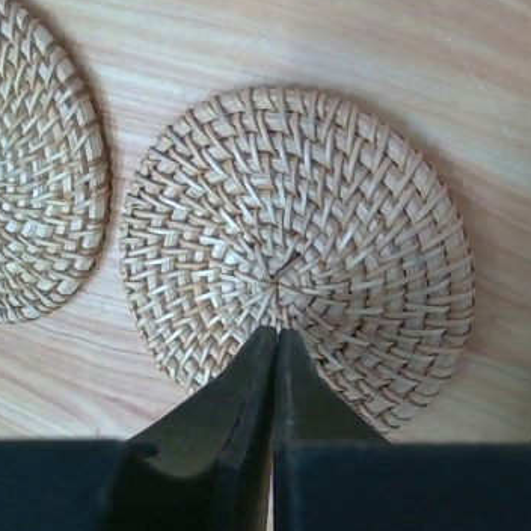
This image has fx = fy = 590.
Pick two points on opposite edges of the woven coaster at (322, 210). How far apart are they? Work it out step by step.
Real size: about 9.7 cm
Edge pixels: (125, 211), (475, 289)
Apparent size = sqrt((475 - 125)^2 + (289 - 211)^2) = 359 px
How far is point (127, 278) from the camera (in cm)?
17.1
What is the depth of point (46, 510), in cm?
3.1
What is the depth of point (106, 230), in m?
0.17
